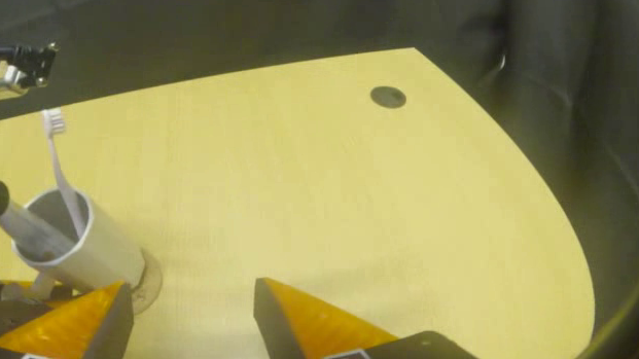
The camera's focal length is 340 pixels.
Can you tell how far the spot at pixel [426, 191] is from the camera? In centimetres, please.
38.2 centimetres.
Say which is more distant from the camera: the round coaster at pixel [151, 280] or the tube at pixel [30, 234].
The round coaster.
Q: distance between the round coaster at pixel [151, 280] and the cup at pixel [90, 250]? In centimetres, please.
10.8 centimetres.
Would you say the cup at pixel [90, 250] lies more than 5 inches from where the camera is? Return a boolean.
True
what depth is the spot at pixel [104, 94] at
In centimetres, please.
54.0 centimetres.
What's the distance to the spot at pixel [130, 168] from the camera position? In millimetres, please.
379 millimetres.
